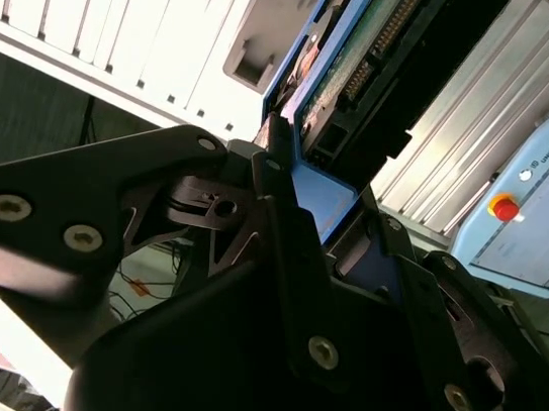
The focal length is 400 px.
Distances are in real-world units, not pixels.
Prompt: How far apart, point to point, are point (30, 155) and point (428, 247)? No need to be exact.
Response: 56 in

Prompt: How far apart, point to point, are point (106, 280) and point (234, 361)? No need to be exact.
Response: 1 in

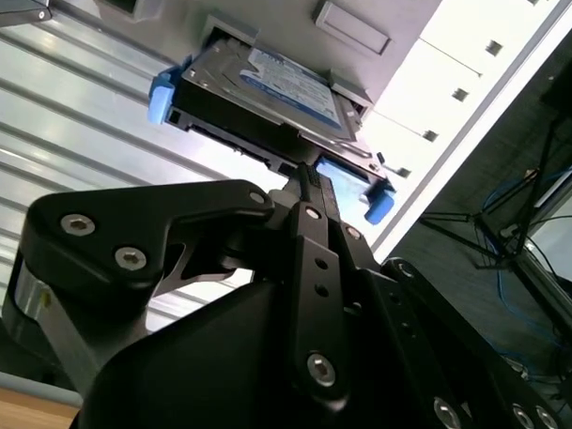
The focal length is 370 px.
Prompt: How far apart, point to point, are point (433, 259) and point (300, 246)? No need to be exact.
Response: 58 in

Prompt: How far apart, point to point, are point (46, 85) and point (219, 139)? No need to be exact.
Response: 9 in

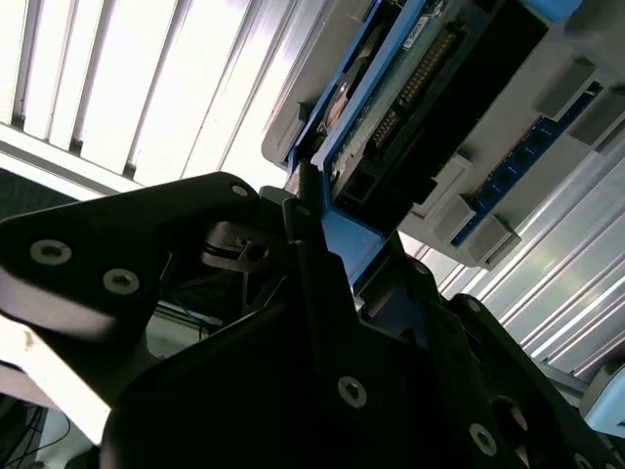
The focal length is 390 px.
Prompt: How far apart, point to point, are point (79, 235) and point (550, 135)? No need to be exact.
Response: 11 in

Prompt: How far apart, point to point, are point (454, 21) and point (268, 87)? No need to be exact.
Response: 7 in

